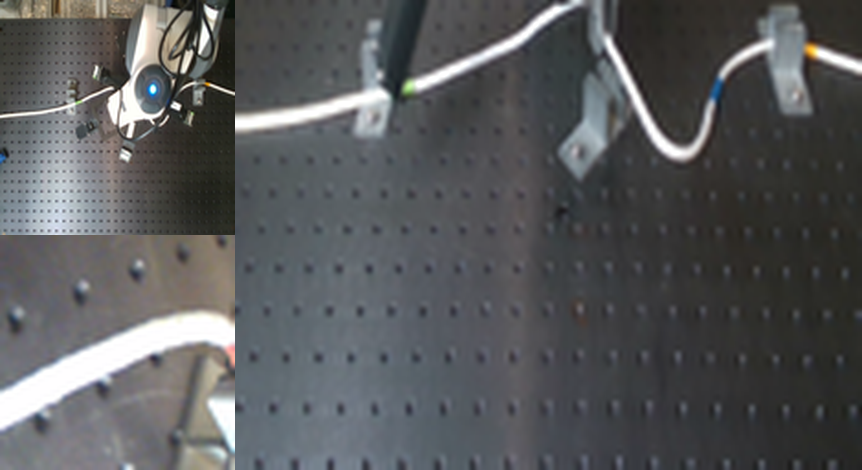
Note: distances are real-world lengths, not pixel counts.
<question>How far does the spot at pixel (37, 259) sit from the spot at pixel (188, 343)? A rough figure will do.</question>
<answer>approx. 66mm</answer>
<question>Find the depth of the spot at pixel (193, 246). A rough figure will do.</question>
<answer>approx. 188mm</answer>
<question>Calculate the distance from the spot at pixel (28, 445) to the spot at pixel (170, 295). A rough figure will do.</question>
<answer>approx. 71mm</answer>
